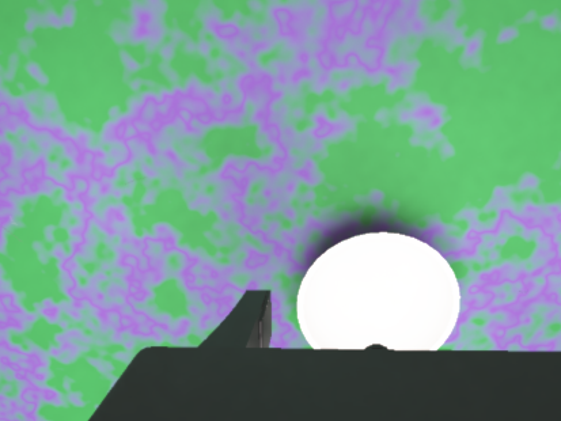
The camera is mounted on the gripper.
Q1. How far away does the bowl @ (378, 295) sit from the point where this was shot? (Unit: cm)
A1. The camera is 28.4 cm from the bowl @ (378, 295).

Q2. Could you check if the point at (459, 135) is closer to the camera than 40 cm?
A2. yes

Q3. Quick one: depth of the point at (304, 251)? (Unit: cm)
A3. It's roughly 28.2 cm from the lens.

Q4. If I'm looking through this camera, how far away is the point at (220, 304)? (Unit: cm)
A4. The camera is 29.6 cm from the point at (220, 304).

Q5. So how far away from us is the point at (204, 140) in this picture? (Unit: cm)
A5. About 26.3 cm from the camera.

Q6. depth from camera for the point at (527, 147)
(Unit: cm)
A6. The camera is 25.4 cm from the point at (527, 147).

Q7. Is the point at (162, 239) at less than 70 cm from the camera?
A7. yes

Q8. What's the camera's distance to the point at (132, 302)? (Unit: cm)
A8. Close to 29.9 cm.

